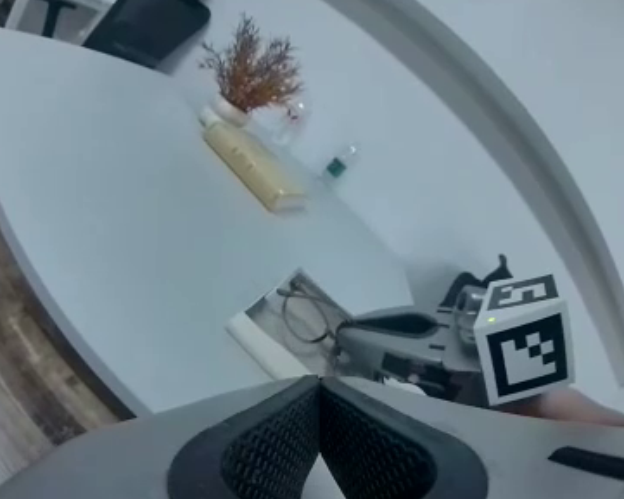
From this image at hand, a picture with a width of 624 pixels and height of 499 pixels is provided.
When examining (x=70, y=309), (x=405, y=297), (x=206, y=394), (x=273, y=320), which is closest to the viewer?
(x=70, y=309)

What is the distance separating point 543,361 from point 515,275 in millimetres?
1107

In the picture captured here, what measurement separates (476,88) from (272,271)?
1057mm

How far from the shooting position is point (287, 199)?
0.491 m

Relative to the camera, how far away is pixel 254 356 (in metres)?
0.205

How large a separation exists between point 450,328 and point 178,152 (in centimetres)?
43.1

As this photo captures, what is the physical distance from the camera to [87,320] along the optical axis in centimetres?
13.2

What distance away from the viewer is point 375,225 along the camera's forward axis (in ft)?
3.385

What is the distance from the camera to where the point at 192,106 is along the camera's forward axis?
591 millimetres

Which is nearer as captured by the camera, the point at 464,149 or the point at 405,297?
the point at 405,297

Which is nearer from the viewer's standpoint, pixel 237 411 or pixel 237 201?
pixel 237 411

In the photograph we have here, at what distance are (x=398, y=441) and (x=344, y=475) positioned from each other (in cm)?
3.9

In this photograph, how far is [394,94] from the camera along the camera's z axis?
0.886 meters

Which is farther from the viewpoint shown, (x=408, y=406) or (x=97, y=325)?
(x=97, y=325)

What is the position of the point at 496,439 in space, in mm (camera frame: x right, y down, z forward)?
(49, 51, 52)

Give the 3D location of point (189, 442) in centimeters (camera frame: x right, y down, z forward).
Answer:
(-3.2, 5.0, 5.5)

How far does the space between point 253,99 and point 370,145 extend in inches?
22.24

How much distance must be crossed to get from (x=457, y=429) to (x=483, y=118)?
1141mm

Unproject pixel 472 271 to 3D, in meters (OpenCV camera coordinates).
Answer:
(0.676, 0.094, 0.999)

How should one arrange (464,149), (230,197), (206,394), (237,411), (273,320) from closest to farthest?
(237,411), (206,394), (273,320), (230,197), (464,149)

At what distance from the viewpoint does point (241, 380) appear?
18.6cm

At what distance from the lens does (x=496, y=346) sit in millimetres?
143

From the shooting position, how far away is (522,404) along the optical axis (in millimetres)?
155
